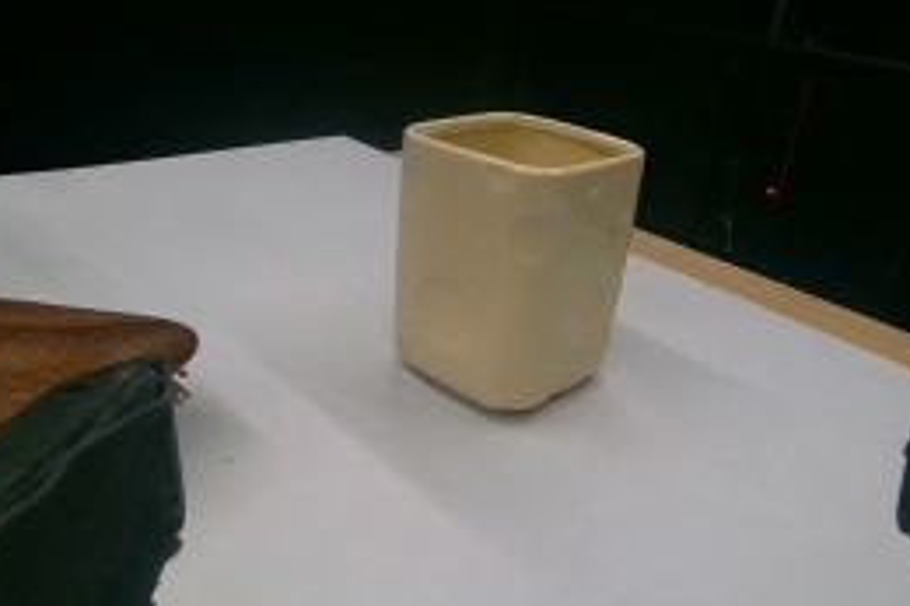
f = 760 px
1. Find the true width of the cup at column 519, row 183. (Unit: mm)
98 millimetres
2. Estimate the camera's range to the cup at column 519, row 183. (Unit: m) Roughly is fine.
0.27 metres
